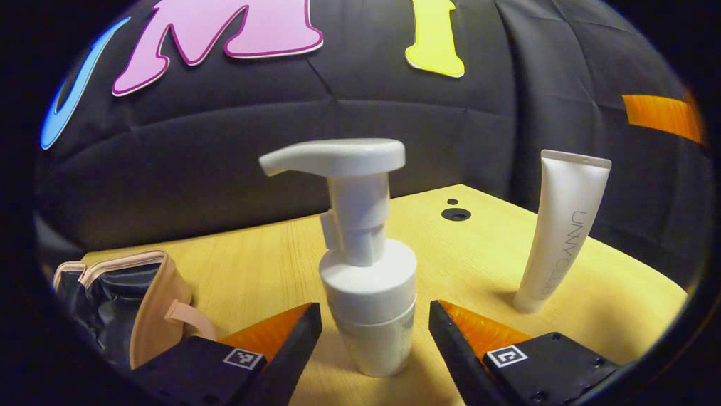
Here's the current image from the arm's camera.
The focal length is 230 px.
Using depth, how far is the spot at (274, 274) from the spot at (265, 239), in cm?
10.4 centimetres

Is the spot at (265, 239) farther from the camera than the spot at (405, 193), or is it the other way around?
The spot at (405, 193)

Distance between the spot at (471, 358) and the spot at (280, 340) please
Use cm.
8.6 centimetres

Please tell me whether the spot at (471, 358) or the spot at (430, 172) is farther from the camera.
The spot at (430, 172)

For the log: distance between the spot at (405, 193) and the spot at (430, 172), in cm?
8.2 centimetres

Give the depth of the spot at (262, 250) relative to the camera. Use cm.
33.6 centimetres

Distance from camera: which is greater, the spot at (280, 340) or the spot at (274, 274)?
The spot at (274, 274)

